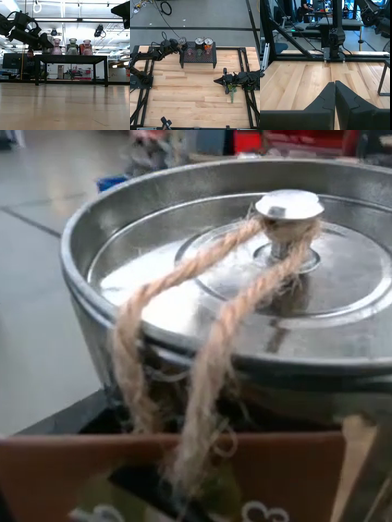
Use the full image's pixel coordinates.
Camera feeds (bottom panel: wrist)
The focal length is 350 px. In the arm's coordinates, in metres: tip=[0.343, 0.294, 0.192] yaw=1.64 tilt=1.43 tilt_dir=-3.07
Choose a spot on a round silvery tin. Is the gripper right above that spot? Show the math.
Round silvery tin: pixel (325, 293)
Going straight down, the gripper lands at: (272, 391)
Gap right in the picture ≈ 0.014 m
Gap up in the picture ≈ 0.007 m
Picture right, in the arm's axes = (cos(yaw), sin(yaw)) = (cos(1.64), sin(1.64)) = (-0.069, 0.998)
Picture up, in the arm's axes = (-sin(yaw), cos(yaw)) = (-0.998, -0.069)
Move = gap right × picture right + gap up × picture up = 0.014 × (-0.069, 0.998) + 0.007 × (-0.998, -0.069) = (-0.008, 0.013) m
Target = tip + move = (0.343, 0.294) + (-0.008, 0.013) = (0.335, 0.307) m
Length of the move = √((-0.008)² + 0.013²) = 0.015 m
Lined up (within 0.02 m)? 0.015 < 0.02, so yes
